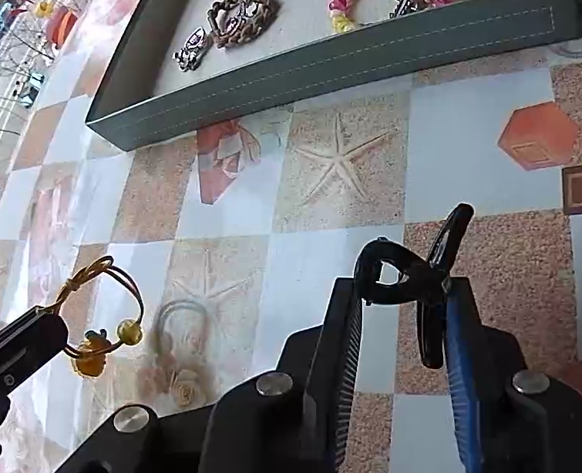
Q1. Which is the closer of the two, pixel (x=407, y=462) or pixel (x=329, y=427)?
A1. pixel (x=329, y=427)

Q2. Which is the closer of the two, pixel (x=127, y=286) or pixel (x=317, y=306)?
A2. pixel (x=317, y=306)

Q3. Which is the closer of the two, pixel (x=460, y=72) or pixel (x=113, y=162)?
A3. pixel (x=460, y=72)

Q4. Please estimate how far pixel (x=407, y=462) lies from pixel (x=256, y=249). Give it in m. Number only.
A4. 0.115

Q5. From the camera, how far is pixel (x=256, y=249)? Give it in m. Number only.
A5. 0.220

Q6. distance from pixel (x=113, y=162) to pixel (x=329, y=427)? Give it in m. Number only.
A6. 0.286

